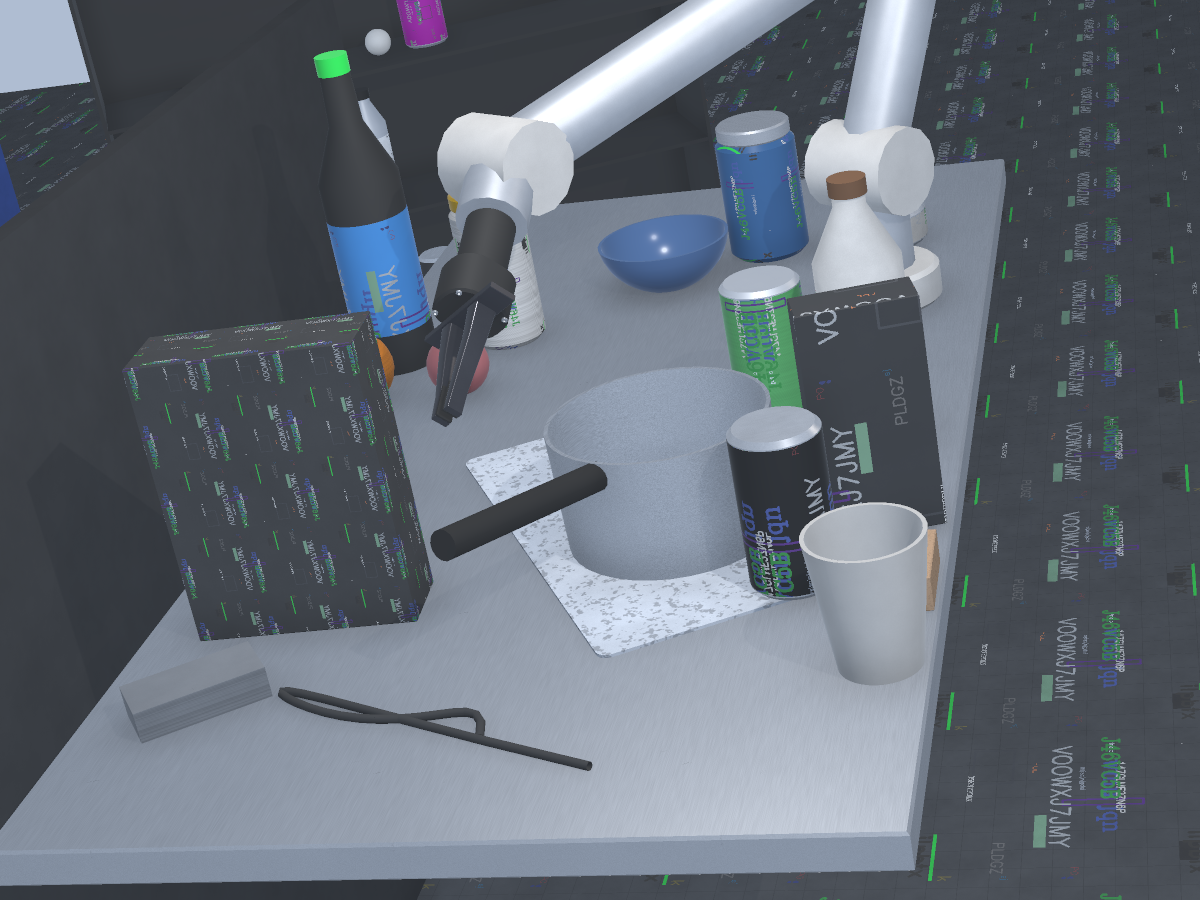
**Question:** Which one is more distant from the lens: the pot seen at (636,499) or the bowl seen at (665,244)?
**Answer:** the bowl

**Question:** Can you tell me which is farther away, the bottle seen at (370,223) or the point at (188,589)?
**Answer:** the bottle seen at (370,223)

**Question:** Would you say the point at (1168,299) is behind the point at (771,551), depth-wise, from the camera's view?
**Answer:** yes

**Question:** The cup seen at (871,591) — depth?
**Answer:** 1.34 m

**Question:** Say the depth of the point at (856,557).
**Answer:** 1.41 m

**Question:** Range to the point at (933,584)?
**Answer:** 1.45 m

